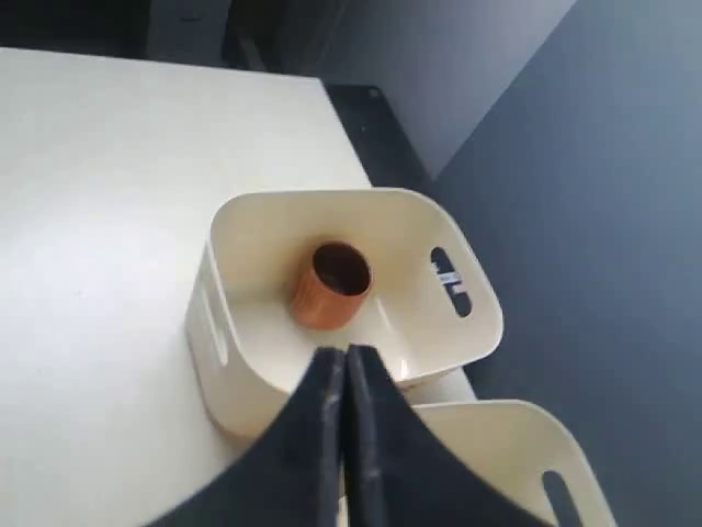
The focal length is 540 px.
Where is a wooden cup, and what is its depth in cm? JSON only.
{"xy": [335, 280], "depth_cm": 55.1}
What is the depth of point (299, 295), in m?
0.54
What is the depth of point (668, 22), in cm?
68.8
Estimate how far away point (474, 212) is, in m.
1.01
